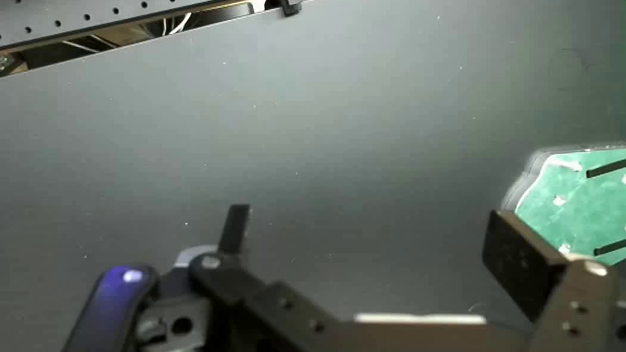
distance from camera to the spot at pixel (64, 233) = 48.9 centimetres.
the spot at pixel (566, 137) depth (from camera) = 60.6 centimetres.
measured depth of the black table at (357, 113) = 53.7 centimetres.
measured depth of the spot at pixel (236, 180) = 52.1 centimetres.
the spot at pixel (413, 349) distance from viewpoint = 8.8 centimetres.
